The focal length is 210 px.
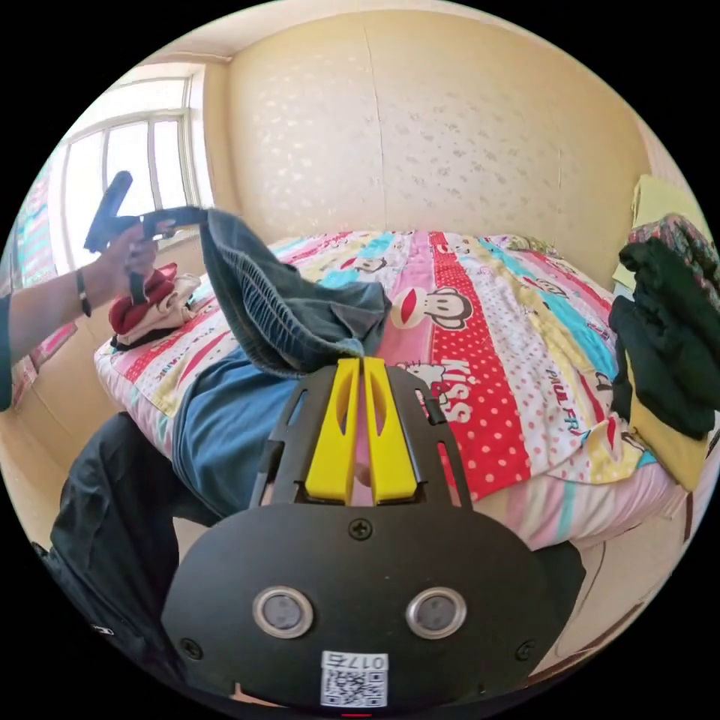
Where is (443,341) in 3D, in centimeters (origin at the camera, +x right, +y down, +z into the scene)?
(12.2, -3.9, 29.4)

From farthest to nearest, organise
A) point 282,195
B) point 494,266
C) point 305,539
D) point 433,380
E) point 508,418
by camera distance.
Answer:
point 282,195, point 494,266, point 433,380, point 508,418, point 305,539

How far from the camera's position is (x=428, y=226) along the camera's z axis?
1173 mm

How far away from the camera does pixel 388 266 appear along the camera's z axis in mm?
605

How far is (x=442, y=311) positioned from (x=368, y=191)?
1301 millimetres

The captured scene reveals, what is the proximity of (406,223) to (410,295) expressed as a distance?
113.0cm

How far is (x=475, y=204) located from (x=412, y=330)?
4.408ft

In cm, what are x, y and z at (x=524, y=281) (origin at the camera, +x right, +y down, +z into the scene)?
(51.0, -26.9, 50.4)

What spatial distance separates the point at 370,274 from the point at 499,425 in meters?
0.51

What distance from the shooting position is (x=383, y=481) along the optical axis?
0.06 metres

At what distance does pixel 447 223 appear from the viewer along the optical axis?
1124 millimetres

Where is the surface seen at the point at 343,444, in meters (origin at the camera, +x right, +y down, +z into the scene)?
(-0.006, 0.027, 0.073)

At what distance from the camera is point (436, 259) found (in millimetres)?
677

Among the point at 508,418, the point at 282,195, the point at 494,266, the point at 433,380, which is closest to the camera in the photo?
the point at 508,418

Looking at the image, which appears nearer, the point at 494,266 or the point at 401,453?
the point at 401,453

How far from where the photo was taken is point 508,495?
0.13 meters

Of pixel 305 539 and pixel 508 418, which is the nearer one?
pixel 305 539

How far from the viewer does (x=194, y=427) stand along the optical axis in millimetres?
190

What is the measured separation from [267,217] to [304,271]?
131.6cm

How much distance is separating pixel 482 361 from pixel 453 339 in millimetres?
64

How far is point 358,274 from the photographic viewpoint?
0.56 m

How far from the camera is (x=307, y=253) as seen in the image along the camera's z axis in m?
0.90

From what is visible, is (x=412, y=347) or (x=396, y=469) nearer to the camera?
(x=396, y=469)
